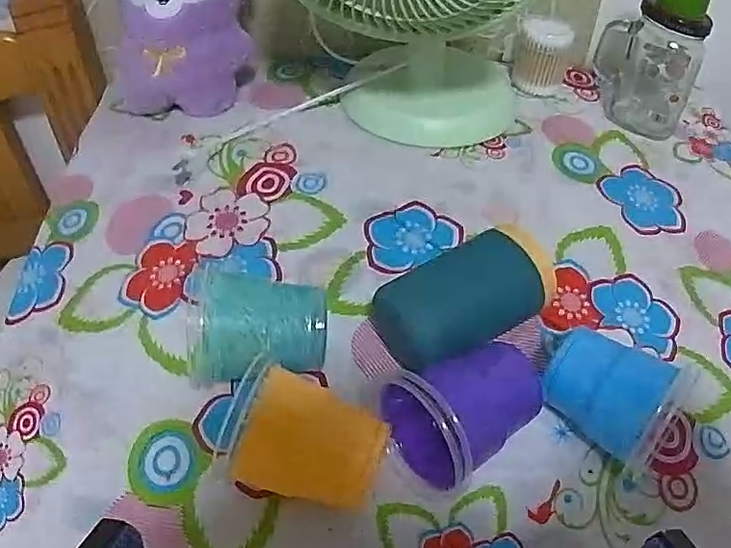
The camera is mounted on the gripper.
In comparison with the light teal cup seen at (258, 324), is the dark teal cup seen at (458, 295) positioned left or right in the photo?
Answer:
right
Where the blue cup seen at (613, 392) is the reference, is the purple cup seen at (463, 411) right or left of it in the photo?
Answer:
left
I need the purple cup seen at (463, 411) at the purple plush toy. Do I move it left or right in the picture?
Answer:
left
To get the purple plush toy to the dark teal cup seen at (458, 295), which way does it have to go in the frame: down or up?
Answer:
down
